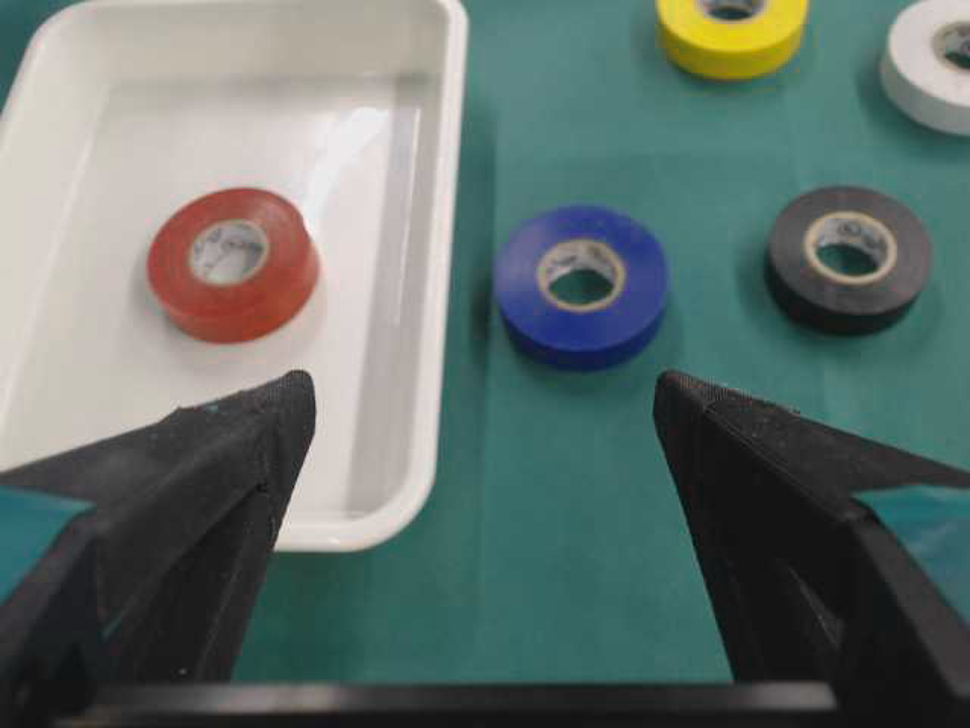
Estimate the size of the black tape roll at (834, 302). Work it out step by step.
True span ≈ 6.6 cm
Opposite edges: (769, 260), (931, 260)
Span in the image = 931 - 769 = 162 px
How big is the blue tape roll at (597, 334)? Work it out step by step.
True span ≈ 7.2 cm
Opposite edges: (496, 288), (667, 288)
Span in the image = 667 - 496 = 171 px
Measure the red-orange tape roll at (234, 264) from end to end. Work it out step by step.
True span ≈ 7.0 cm
Opposite edges: (161, 302), (305, 230)
Span in the image = √((305 - 161)² + (302 - 230)²) = 161 px
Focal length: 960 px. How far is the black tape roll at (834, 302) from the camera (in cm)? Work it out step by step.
Depth = focal length · true span / span in the image = 960 · 6.6 / 162 = 39.1 cm
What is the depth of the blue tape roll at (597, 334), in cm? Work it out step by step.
Depth = focal length · true span / span in the image = 960 · 7.2 / 171 = 40.4 cm
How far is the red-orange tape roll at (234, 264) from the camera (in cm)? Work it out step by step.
Depth = focal length · true span / span in the image = 960 · 7.0 / 161 = 41.7 cm
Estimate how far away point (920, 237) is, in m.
0.406
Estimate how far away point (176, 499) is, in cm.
11.1
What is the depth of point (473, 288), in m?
0.438
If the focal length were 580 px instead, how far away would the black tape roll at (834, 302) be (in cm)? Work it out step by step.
Depth = focal length · true span / span in the image = 580 · 6.6 / 162 = 23.6 cm
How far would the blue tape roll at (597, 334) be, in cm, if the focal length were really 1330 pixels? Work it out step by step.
Depth = focal length · true span / span in the image = 1330 · 7.2 / 171 = 56.0 cm
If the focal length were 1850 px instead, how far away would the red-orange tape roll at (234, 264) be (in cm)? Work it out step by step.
Depth = focal length · true span / span in the image = 1850 · 7.0 / 161 = 80.4 cm
